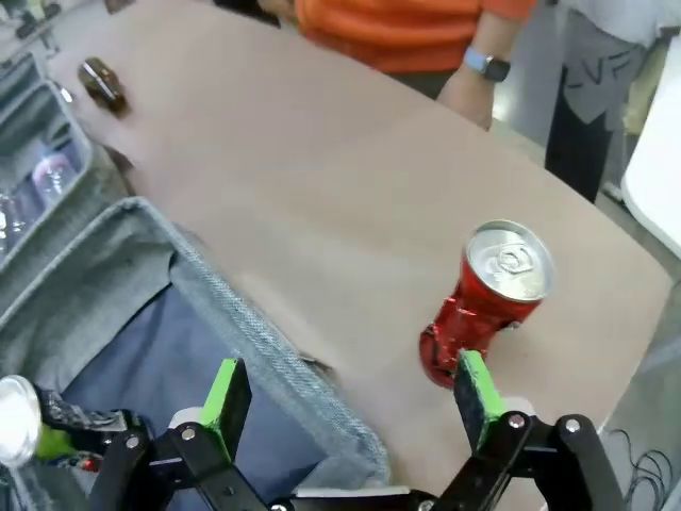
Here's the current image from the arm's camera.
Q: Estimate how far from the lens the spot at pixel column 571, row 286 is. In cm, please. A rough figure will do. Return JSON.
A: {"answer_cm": 29}
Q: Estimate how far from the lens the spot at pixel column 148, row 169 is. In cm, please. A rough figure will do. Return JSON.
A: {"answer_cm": 41}
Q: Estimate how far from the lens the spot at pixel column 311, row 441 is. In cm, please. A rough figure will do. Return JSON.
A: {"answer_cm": 25}
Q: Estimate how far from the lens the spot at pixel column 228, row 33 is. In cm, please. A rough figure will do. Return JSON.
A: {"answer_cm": 55}
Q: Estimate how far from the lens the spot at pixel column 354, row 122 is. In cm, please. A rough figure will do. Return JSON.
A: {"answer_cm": 41}
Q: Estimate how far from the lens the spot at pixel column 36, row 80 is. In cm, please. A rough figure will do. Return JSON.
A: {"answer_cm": 56}
